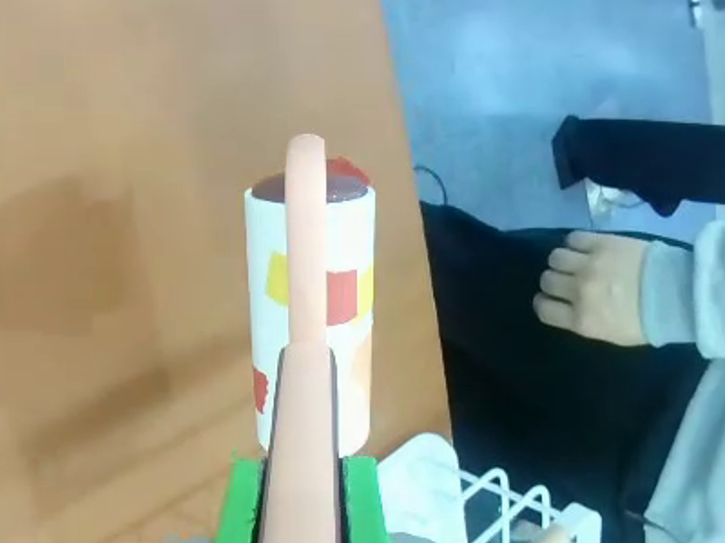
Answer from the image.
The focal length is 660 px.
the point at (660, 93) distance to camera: 2.213 m
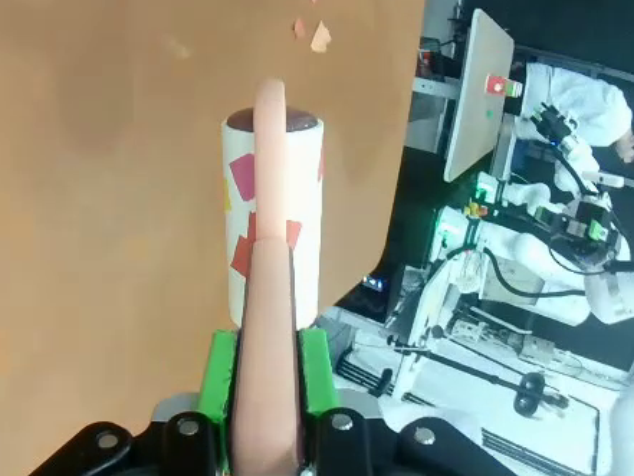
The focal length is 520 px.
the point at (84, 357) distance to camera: 0.358 m
